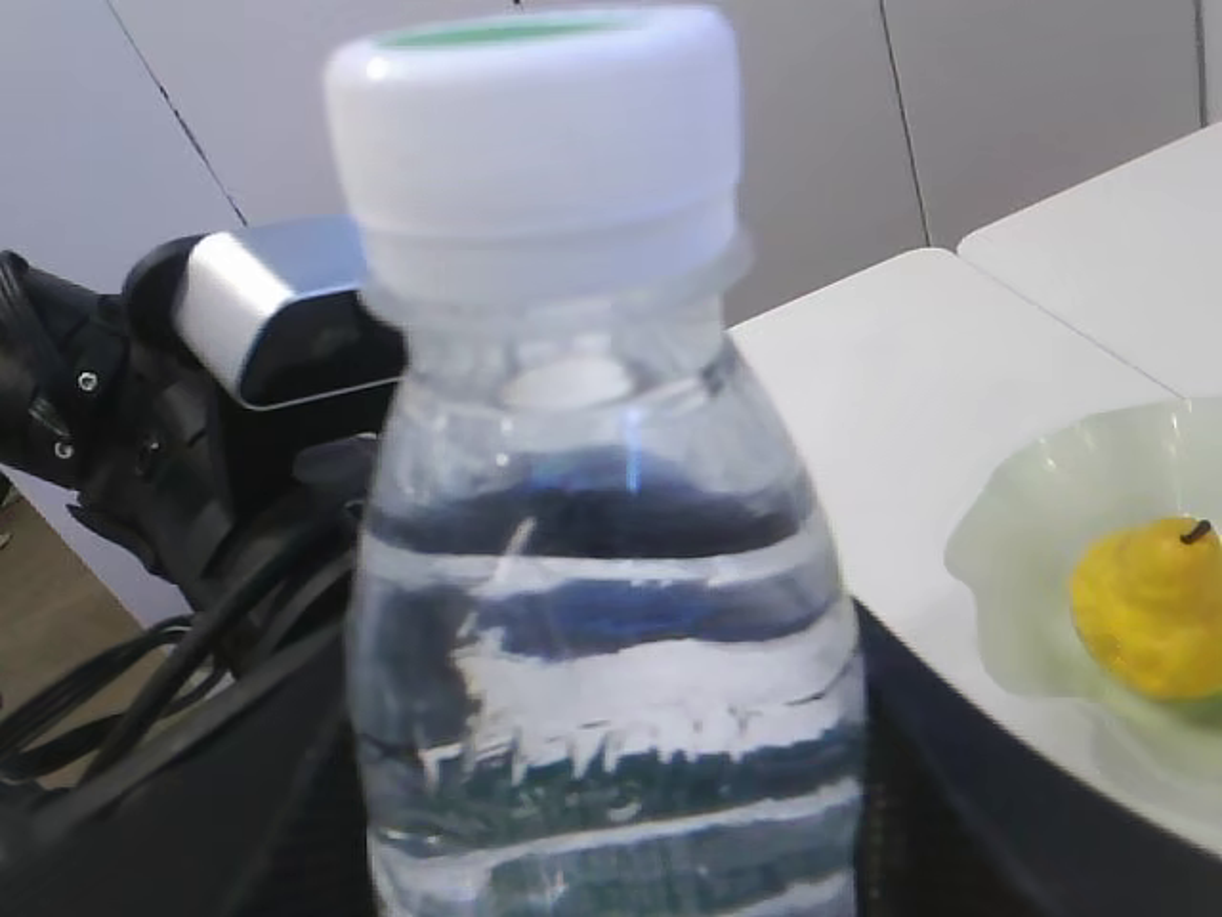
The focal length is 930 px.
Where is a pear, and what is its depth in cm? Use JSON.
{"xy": [1150, 608], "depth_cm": 38.2}
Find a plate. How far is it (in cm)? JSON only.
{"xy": [1032, 554], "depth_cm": 46.6}
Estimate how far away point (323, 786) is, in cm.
7.9
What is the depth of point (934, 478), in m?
0.576
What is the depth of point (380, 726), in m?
0.087
